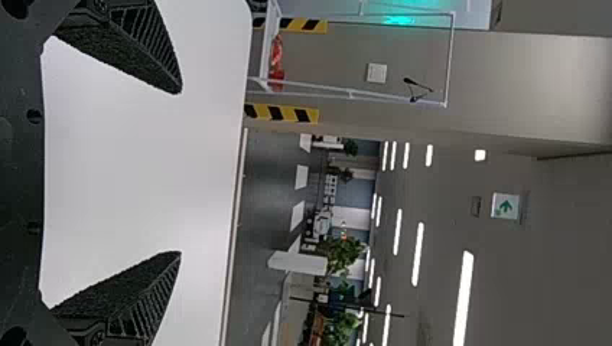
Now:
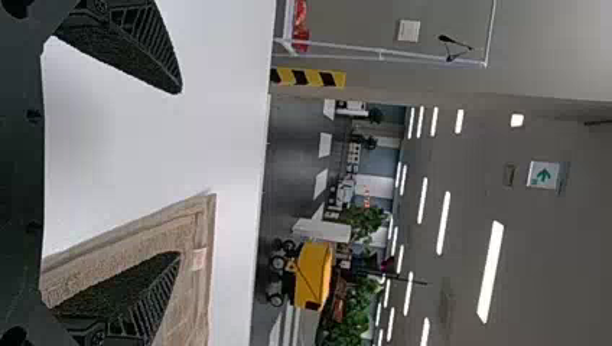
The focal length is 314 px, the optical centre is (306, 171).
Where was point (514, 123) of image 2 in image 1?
[478, 157]
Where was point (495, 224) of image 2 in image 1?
[466, 254]
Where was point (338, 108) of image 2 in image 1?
[314, 141]
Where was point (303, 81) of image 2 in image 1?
[279, 117]
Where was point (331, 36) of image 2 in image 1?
[305, 76]
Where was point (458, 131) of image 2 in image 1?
[428, 164]
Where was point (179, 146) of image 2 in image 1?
[155, 185]
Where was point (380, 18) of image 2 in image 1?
[350, 61]
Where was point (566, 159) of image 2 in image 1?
[525, 191]
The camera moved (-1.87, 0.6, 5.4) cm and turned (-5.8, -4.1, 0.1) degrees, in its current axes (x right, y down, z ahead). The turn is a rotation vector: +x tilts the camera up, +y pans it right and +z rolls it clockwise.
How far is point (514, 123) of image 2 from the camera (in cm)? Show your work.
Match in image 1: (478, 157)
Lens distortion: small
With the camera's turn undone = (478, 157) rotated by (5.8, 4.1, -0.1) degrees = (510, 123)
Shift in x = 510 − 514 = -4 px, too small to triangulate
Depth by eye ≈ 364.3 cm
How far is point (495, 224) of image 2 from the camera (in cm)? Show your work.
Match in image 1: (466, 254)
Lens distortion: small
With the camera's turn undone = (466, 254) rotated by (5.8, 4.1, -0.1) degrees = (492, 223)
Shift in x = 492 − 495 = -3 px, too small to triangulate
Depth by eye ≈ 378.7 cm
